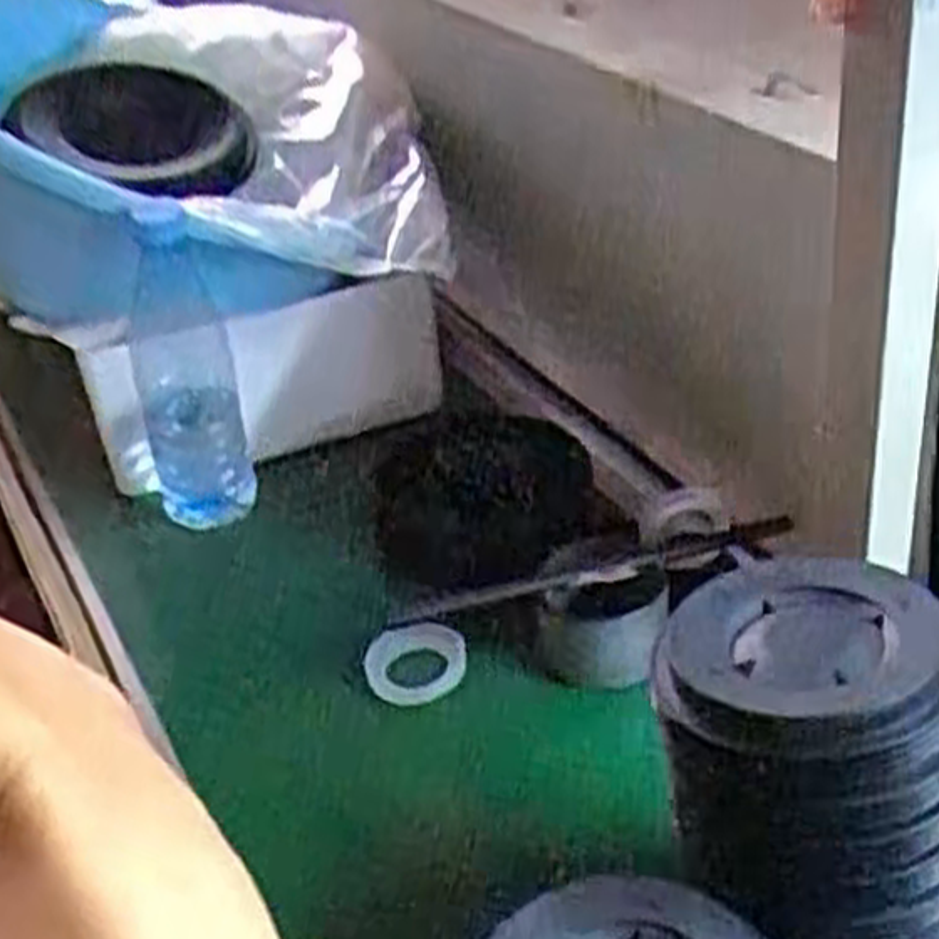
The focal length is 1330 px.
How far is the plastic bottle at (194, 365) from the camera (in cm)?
85.6
